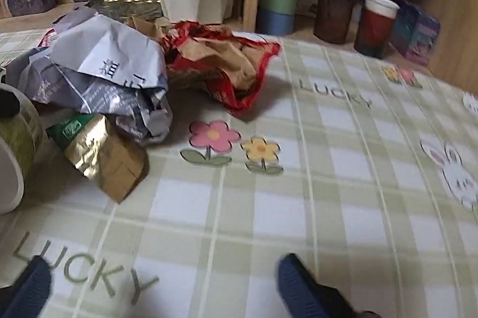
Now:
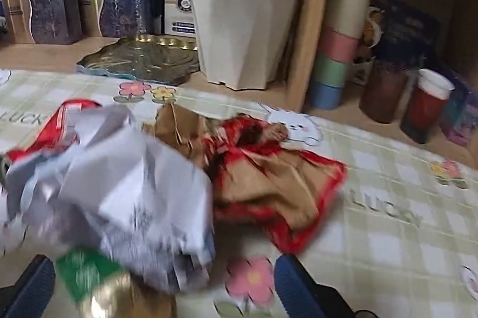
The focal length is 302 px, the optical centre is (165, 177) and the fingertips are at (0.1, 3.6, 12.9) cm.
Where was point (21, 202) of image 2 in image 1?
[18, 84]
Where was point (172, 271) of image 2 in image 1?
[137, 110]
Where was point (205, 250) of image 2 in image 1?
[160, 87]
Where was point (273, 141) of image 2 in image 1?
[216, 32]
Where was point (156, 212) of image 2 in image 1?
[120, 63]
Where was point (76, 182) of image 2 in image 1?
[60, 50]
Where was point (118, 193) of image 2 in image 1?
[92, 55]
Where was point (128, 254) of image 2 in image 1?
[103, 103]
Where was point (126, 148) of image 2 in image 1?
[95, 25]
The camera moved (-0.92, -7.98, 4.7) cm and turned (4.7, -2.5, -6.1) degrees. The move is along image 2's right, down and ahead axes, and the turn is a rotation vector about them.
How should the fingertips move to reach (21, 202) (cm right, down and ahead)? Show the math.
Same point in image 1: (18, 84)
Lens distortion: too large to triangulate
Depth ≈ 17.2 cm
Right of the camera ≈ -9.0 cm
Down from the camera ≈ 1.6 cm
From the fingertips = (right, down, depth) - fingertips = (-9.0, 1.6, 17.2) - (0.1, 3.6, 12.9) = (-9.1, -2.0, 4.3) cm
Would the fingertips close on that exact spot? no
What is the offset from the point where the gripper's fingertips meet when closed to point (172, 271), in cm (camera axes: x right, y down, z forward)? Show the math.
Same point in image 1: (137, 110)
Lens distortion: small
Corrected for the turn = (137, 110) rotated by (-4.7, 2.5, 6.1) degrees = (156, 134)
Parallax in y = 134 - 271 = -137 px
Pixels from centre = 134 - 177 = -43 px
Depth = (focal length * move down - pixels from centre * move ahead) / parallax = (302 * (-7.98) - (-43) * 4.7) / (-137) = (-2409.96 - (-202.1)) / (-137) = -2207.86 / (-137) = 16.1 cm
Right of the camera ≈ 0.3 cm
Down from the camera ≈ 5.2 cm
From the fingertips = (right, down, depth) - fingertips = (0.3, 5.2, 16.1) - (0.1, 3.6, 12.9) = (0.2, 1.6, 3.2) cm
Would the fingertips close on that exact spot? no
